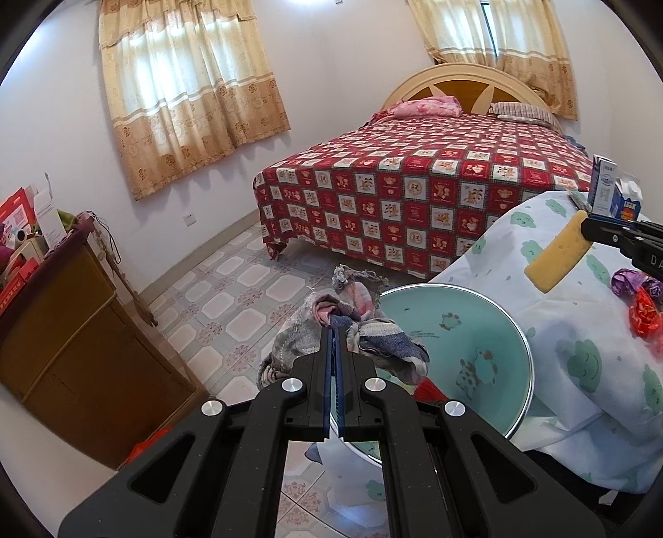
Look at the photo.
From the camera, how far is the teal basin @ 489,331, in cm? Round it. Somewhere near 26 cm.
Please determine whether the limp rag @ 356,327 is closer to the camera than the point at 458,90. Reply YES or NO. YES
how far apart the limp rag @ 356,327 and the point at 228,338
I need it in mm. That's roughly 1183 mm.
